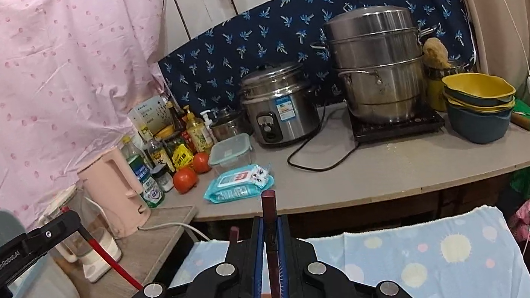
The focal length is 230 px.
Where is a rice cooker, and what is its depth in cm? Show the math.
Position in the image: (283, 105)
Edge pixels: (248, 116), (314, 92)
Span in pixels = √((314 − 248)² + (116 − 92)²) = 70 px
Physical span ≈ 23.2 cm
Depth = focal length × physical span ÷ span in pixels = 230 × 23.2 ÷ 70 = 76.2 cm
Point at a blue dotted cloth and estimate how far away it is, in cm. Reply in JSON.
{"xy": [439, 274], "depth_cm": 26.4}
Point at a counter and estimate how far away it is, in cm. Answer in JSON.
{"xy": [363, 176], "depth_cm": 51.2}
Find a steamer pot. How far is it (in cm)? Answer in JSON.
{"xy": [378, 59], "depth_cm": 49.1}
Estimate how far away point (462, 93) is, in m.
0.403
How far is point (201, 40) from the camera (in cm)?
91.0
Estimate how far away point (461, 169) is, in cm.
39.5
